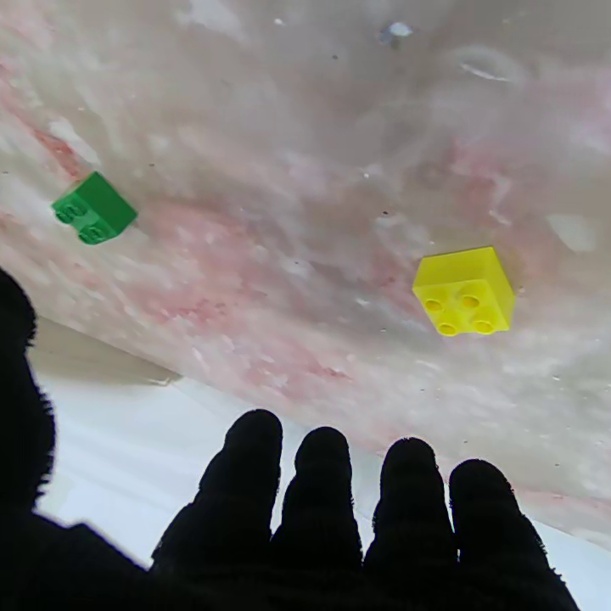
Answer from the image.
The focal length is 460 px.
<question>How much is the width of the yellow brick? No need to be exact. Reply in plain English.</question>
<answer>38 millimeters wide.</answer>
